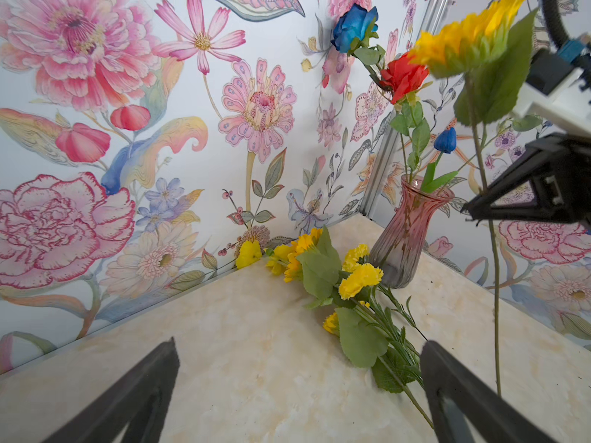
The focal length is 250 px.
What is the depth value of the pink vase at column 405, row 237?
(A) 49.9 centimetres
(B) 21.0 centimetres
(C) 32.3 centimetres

A

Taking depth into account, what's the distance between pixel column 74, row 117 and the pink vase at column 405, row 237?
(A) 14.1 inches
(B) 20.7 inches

B

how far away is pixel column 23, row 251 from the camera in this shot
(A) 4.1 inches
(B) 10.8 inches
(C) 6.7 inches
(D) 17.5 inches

B

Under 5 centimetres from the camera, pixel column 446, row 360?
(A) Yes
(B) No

B

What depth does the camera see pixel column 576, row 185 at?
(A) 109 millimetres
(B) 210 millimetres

B

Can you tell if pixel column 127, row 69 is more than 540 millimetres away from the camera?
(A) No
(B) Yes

A

